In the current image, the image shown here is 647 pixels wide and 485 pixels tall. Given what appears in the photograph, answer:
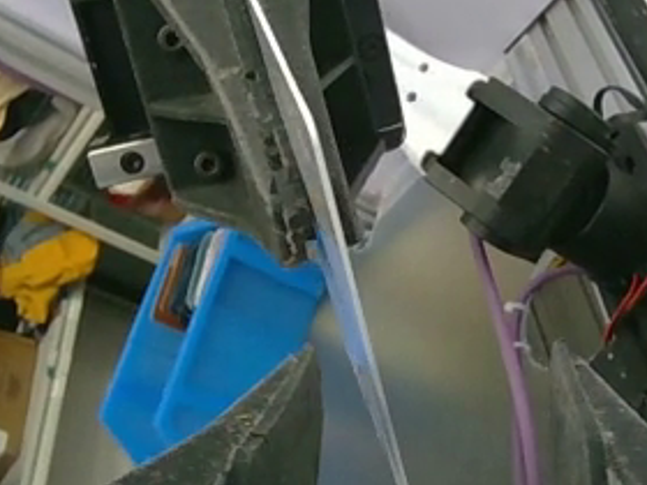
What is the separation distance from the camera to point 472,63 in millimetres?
796

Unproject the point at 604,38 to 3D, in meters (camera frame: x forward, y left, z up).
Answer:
(0.674, -0.215, 0.157)

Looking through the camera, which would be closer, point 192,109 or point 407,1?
point 192,109

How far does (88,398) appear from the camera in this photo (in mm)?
2585

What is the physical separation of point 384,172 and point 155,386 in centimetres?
30.3

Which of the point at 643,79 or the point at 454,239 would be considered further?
the point at 454,239

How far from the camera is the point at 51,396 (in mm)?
2506

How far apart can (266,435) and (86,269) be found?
107.35 inches

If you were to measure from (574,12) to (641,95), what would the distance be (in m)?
0.15

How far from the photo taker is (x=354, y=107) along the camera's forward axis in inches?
8.94

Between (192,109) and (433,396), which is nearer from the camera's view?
(192,109)

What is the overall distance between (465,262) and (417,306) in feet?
0.20

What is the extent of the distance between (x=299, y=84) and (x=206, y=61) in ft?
0.06

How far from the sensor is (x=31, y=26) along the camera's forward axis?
0.68m

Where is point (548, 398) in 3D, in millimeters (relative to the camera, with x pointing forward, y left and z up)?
(555, -142, -98)

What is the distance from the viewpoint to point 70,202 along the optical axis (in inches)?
108.63

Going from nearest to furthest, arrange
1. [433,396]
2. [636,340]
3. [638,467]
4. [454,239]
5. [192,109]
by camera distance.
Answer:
[638,467], [192,109], [636,340], [433,396], [454,239]

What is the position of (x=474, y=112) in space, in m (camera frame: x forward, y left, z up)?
(0.477, -0.081, 0.069)

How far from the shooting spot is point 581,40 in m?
0.70

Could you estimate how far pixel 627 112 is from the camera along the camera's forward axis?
59.6cm

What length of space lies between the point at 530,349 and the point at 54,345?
222.7 cm

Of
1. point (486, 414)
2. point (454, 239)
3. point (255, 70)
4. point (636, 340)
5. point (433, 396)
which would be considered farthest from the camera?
point (454, 239)

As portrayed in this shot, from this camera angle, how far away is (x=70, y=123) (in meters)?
2.55
